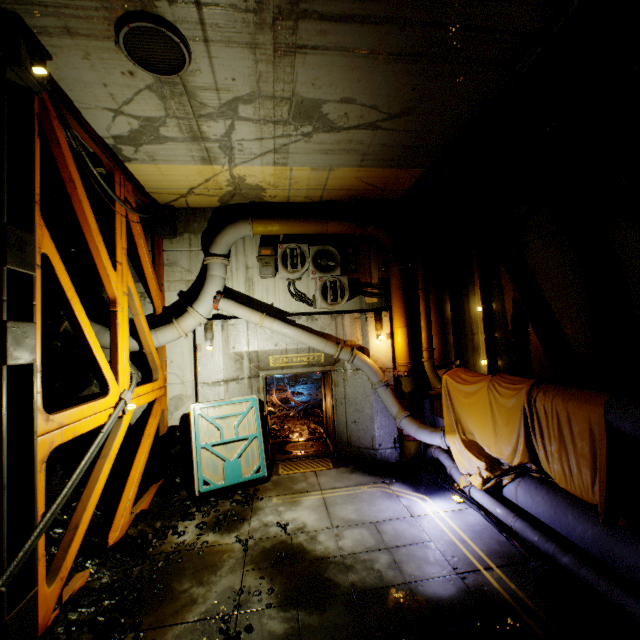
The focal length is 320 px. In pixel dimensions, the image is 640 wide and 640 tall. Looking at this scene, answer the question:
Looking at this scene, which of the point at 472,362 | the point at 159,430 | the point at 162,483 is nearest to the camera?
the point at 162,483

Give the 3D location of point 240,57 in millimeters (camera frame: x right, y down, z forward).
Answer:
(-1049, -3464, 4223)

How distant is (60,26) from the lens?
12.1ft

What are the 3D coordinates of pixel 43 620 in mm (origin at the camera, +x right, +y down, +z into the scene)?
(-3206, 3485, 3711)

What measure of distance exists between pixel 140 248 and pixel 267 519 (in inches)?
251

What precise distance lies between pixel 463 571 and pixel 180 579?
161 inches

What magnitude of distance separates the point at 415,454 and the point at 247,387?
15.7 ft

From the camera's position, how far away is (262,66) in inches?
173

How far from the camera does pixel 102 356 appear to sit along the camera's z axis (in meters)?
5.27

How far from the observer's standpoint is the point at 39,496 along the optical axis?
375 centimetres

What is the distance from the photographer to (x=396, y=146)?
253 inches

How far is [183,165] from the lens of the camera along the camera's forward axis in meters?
6.65

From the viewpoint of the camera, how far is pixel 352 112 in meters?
5.38

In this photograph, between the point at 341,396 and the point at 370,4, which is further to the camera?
the point at 341,396

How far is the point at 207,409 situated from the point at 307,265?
14.3ft

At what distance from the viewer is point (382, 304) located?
9.27 metres

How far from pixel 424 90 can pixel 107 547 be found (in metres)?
8.82

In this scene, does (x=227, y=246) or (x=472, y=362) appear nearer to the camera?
(x=227, y=246)

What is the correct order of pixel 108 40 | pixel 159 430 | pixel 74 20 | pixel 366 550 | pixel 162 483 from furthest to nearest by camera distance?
pixel 159 430 → pixel 162 483 → pixel 366 550 → pixel 108 40 → pixel 74 20

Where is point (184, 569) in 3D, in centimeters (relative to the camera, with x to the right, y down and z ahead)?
(-208, 383, 491)

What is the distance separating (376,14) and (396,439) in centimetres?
849

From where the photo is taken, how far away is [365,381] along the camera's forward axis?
873 cm

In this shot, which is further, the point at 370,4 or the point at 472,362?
the point at 472,362
